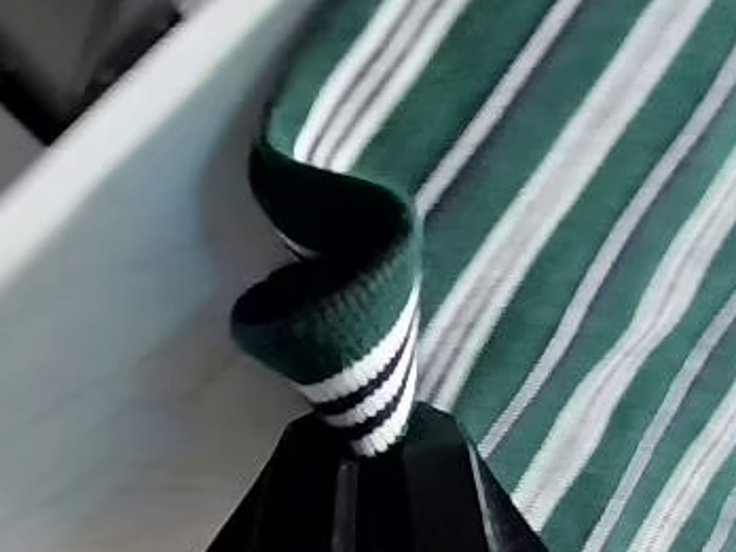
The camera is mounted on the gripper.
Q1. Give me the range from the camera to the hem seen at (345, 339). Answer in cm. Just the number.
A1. 6.6

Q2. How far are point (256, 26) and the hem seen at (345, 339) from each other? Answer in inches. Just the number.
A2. 2.0

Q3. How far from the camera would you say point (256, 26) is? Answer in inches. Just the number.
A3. 3.7

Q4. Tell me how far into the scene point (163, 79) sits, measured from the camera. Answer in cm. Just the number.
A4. 9.2

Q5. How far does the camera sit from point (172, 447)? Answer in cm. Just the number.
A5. 9.8

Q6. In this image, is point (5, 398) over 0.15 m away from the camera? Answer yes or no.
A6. no

